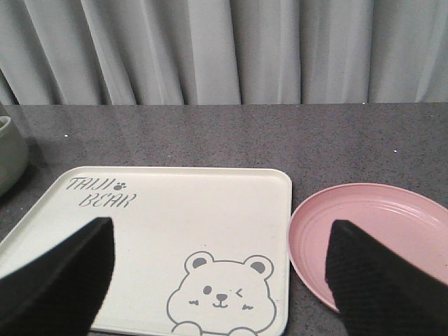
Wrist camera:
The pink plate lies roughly 37.9 cm from the fingertips.
